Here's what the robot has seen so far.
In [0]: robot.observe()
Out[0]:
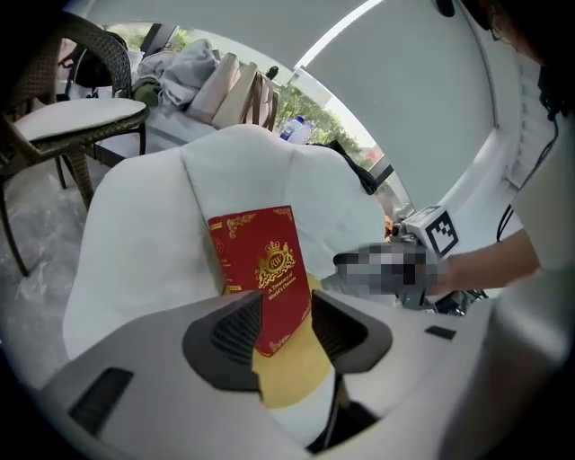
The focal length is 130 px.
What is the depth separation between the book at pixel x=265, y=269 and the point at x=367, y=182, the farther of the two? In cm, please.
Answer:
18.8cm
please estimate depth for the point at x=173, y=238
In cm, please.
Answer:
16.0cm
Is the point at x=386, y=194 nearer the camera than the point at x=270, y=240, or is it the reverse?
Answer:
The point at x=270, y=240
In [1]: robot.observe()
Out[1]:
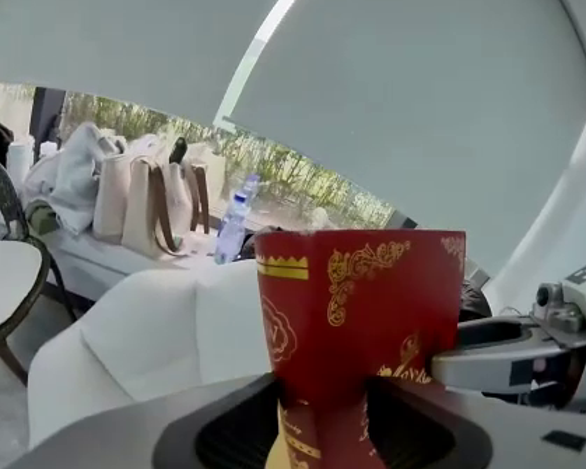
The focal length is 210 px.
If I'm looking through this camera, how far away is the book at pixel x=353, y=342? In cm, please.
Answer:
7.9cm
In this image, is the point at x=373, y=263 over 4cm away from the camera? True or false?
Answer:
True
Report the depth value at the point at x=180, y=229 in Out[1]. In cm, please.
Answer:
61.5cm
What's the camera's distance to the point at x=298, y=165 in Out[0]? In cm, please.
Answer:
32.6cm
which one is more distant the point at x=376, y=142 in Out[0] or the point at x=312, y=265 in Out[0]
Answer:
The point at x=376, y=142 in Out[0]
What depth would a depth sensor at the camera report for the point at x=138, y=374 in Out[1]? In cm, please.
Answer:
31.6cm
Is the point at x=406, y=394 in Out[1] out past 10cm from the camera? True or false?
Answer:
False
